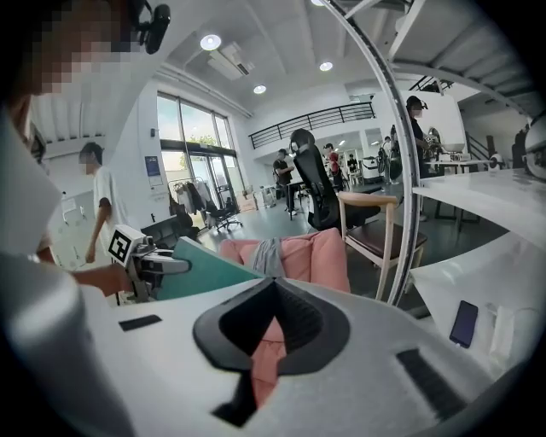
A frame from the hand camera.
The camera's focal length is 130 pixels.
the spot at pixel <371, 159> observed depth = 158.2 inches
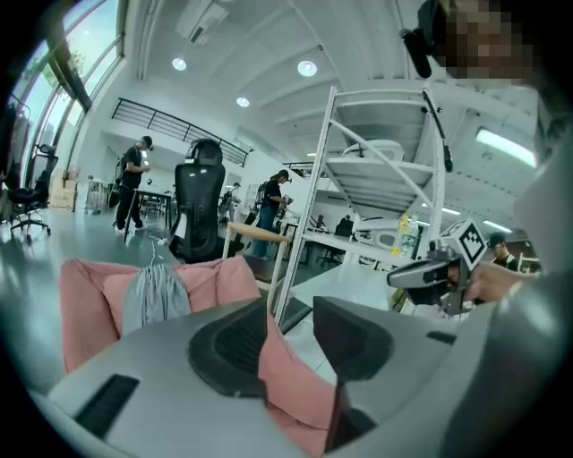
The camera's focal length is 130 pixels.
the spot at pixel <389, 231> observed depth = 35.0 inches
